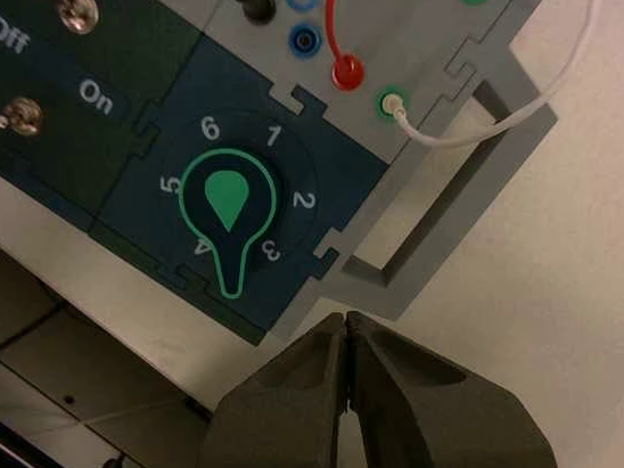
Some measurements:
what depth is the spot at x=358, y=226 at
22.3 cm.
Could you estimate how far the spot at x=188, y=446 is from the camera?
50.9 cm.
Please report the distance between the lens and the knob near x=228, y=199.
20.3 cm.
Is the spot at x=92, y=308 nearer the camera than the spot at x=26, y=408, or is it the reverse?
The spot at x=92, y=308.
Work out how far the spot at x=111, y=215 is from the camera's viewpoint.
23.1 cm.
